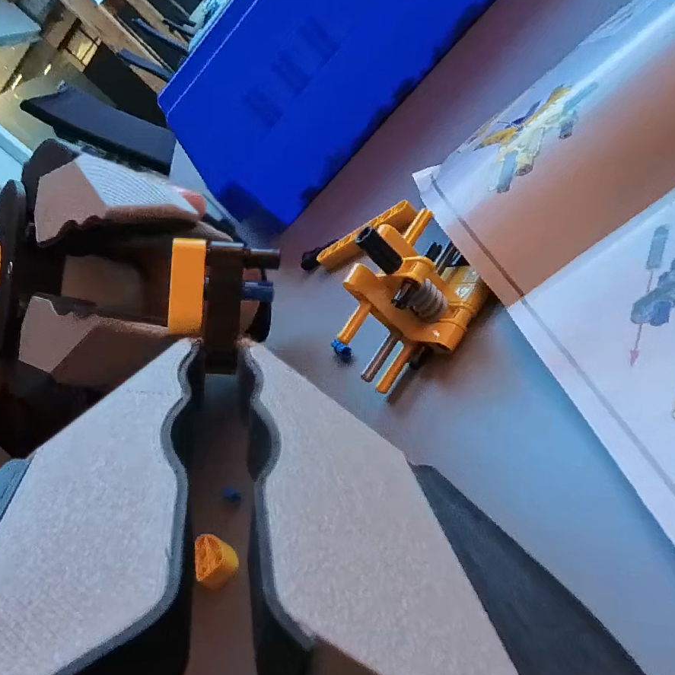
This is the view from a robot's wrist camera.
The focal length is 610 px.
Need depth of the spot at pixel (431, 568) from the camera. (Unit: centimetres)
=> 7.9 cm
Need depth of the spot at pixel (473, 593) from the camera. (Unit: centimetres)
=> 7.6 cm
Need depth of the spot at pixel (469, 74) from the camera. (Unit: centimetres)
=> 35.9 cm
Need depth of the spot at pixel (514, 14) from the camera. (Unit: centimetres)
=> 36.8 cm
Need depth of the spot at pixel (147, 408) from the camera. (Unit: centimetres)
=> 10.3 cm
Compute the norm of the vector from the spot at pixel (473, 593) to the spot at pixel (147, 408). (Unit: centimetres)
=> 6.0 cm
